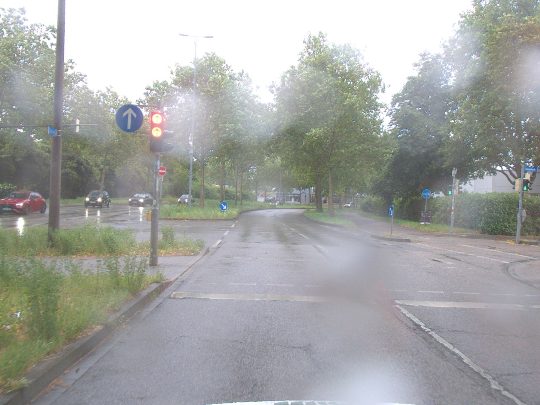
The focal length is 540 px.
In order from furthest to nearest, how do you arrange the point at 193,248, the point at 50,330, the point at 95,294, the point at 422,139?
1. the point at 422,139
2. the point at 193,248
3. the point at 95,294
4. the point at 50,330

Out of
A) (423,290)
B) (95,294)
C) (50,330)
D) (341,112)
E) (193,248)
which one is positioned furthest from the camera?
(341,112)

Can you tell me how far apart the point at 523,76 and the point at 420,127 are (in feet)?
43.2

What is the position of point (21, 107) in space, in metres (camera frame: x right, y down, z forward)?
(-19.36, -7.03, 43.08)

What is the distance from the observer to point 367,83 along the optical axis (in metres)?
44.3

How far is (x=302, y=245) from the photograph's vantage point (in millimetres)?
18680

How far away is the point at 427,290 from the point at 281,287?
2.72 meters

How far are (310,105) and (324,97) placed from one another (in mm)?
4414

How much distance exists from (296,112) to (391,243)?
23526 mm

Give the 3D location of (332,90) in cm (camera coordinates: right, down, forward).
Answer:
(560, -955, 4850)

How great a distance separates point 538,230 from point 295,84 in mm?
21186

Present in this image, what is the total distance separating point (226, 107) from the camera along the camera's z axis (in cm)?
4497

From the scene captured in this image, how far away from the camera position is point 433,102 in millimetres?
49813

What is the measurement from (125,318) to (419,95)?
157 feet

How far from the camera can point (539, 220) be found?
33875 mm

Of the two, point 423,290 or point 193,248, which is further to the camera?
point 193,248

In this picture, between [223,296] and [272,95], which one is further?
[272,95]

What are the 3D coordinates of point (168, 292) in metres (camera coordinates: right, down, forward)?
(-1.60, 1.36, 8.69)

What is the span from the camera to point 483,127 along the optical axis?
3577cm

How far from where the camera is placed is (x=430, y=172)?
48551 mm

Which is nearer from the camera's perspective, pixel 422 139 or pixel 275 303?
pixel 275 303

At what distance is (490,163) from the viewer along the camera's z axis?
46.6m

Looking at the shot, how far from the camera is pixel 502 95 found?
1368 inches
